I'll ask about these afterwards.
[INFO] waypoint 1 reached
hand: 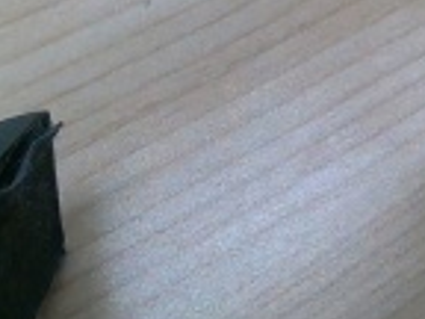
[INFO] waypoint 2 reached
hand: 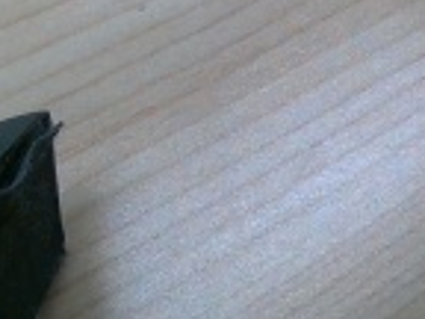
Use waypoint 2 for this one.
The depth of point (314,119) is four inches.
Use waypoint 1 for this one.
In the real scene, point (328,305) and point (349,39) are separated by two inches, point to point.
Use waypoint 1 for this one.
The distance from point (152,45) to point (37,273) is two inches.
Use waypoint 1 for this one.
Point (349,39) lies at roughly five inches from the camera.
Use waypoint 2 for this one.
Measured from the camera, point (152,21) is five inches away.
